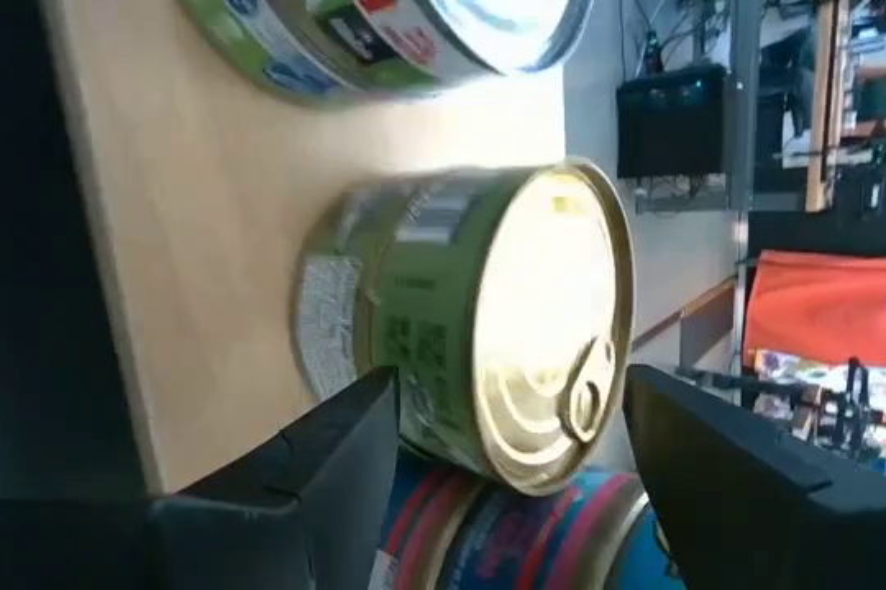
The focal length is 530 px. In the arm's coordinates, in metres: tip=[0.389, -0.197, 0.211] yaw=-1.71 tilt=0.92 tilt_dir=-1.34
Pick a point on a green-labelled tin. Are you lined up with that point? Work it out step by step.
Green-labelled tin: at (460, 343)
Spot straight below the gripper: (455, 373)
Offset right in the picture ≈ 0.000 m
Offset up in the picture ≈ 0.007 m
Picture right, in the arm's axes = (cos(yaw), sin(yaw)) = (cos(-1.71), sin(-1.71)) = (-0.139, -0.990)
Picture up, in the arm's axes = (-sin(yaw), cos(yaw)) = (0.990, -0.139)
Move = offset right × picture right + offset up × picture up = 0.000 × (-0.139, -0.990) + 0.007 × (0.990, -0.139) = (0.007, -0.001) m
Goal = tip + move = (0.389, -0.197) + (0.007, -0.001) = (0.396, -0.198) m
Length of the move = √(0.007² + (-0.001)²) = 0.007 m
Lined up (within 0.02 m)? 0.007 < 0.02, so yes
